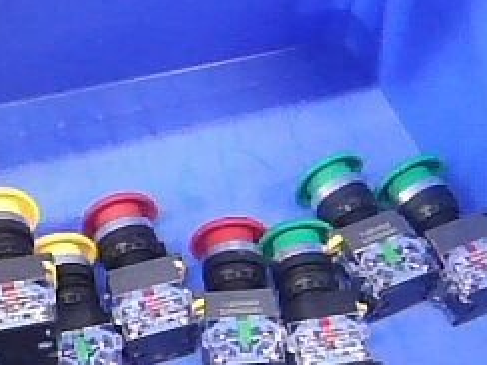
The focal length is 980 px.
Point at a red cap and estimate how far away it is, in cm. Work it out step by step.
Location: (233, 227)
Edge pixels: (191, 244), (258, 223)
Size in pixels = √((258 − 191)² + (244 − 223)²) = 70 px
Actual size ≈ 3.3 cm
Distance = focal length × actual size ÷ size in pixels = 980 × 3.3 ÷ 70 = 46.2 cm
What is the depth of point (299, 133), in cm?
53.5
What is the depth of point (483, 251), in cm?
45.3
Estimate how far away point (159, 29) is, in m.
0.529
